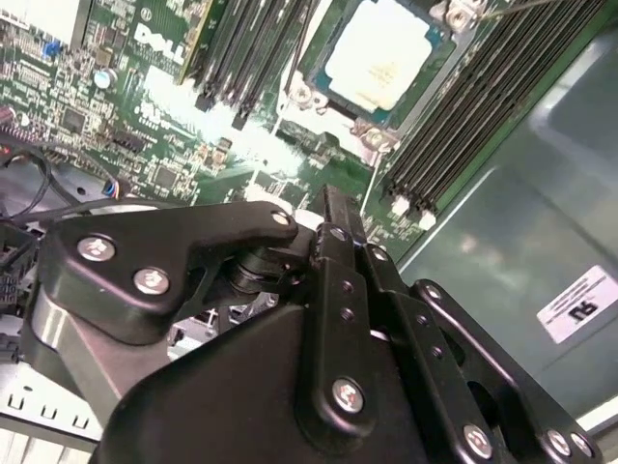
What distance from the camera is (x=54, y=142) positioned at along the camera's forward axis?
8.92 inches

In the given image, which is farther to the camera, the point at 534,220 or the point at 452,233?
the point at 452,233

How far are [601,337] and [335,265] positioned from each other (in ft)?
0.343

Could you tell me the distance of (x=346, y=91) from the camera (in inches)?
8.01

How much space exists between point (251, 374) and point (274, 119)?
0.582 ft

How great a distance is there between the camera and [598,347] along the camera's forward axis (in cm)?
13.1

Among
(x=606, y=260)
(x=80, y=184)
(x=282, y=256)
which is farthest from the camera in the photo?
(x=80, y=184)

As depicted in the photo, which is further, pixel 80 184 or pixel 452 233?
pixel 80 184

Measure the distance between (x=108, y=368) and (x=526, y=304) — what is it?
16.5cm

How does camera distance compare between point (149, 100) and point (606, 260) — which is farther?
point (149, 100)

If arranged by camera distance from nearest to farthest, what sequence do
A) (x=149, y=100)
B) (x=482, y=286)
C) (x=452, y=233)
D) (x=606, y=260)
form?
(x=606, y=260) < (x=482, y=286) < (x=149, y=100) < (x=452, y=233)

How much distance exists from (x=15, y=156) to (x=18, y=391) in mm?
139

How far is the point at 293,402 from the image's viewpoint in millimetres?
65

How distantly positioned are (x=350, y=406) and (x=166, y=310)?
35mm

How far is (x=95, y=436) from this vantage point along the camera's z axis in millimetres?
246

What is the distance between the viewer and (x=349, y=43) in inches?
7.49

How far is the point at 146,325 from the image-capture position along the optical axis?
0.066m

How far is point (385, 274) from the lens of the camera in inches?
4.63

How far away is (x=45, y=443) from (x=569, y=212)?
0.539 metres

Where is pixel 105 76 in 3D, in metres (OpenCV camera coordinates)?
(-0.107, -0.081, 0.200)

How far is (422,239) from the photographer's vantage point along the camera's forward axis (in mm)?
259

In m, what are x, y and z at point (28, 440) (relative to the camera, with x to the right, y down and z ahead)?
(-0.308, 0.232, 0.418)

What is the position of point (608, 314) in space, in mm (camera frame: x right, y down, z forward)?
(106, 30, 133)
